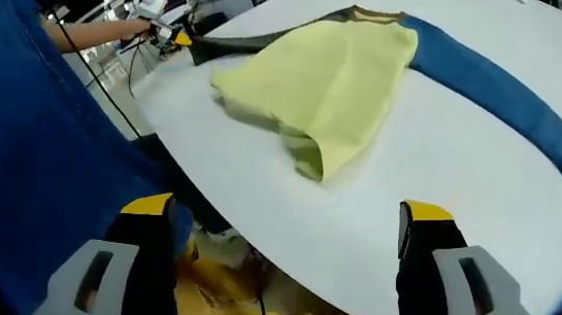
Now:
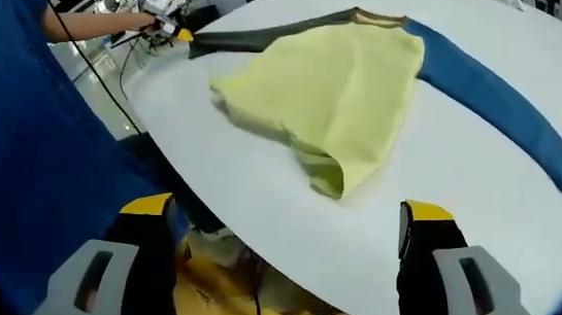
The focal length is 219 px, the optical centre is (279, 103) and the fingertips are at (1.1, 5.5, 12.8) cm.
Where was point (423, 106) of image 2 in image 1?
[413, 94]
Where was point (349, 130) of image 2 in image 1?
[335, 117]
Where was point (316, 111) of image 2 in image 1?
[305, 101]
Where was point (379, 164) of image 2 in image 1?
[363, 147]
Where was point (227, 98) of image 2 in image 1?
[224, 92]
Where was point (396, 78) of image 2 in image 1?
[386, 69]
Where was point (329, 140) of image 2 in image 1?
[315, 127]
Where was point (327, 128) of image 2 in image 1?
[314, 116]
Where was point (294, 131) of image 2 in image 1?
[282, 118]
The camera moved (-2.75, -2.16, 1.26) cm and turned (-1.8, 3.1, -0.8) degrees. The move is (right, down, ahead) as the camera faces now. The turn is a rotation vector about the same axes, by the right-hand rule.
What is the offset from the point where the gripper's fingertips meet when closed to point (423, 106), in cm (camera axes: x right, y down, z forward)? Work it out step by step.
Match in image 1: (413, 94)
Lens distortion: too large to triangulate
Estimated depth ≈ 24.3 cm
Right of the camera ≈ 18.9 cm
Down from the camera ≈ 0.4 cm
Offset = (right, down, depth) - fingertips = (18.9, 0.4, 24.3) - (1.1, 5.5, 12.8) = (17.8, -5.1, 11.5) cm
Between the fingers? no
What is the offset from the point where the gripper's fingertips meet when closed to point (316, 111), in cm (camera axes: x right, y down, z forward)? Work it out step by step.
Match in image 1: (305, 101)
Lens distortion: small
Corrected for the turn = (305, 101) rotated by (1.8, -3.1, 0.8) degrees = (293, 94)
Shift in x = 293 - 316 = -23 px
Pixels from centre = 293 - 279 = 14 px
Depth = (focal length * move right - pixels from centre * move ahead) / shift = (219 * (-2.75) - 14 * 1.26) / (-23) = (-602.25 - 17.64) / (-23) = -619.89 / (-23) = 27.0 cm
Right of the camera = (x - centre x) * depth / focal length = (316 - 279) * 27.0 / 219 = 4.6 cm
Down from the camera = (y - centre y) * depth / focal length = (111 - 103) * 27.0 / 219 = 1.0 cm
Offset = (right, down, depth) - fingertips = (4.6, 1.0, 27.0) - (1.1, 5.5, 12.8) = (3.5, -4.5, 14.2) cm
Between the fingers? no
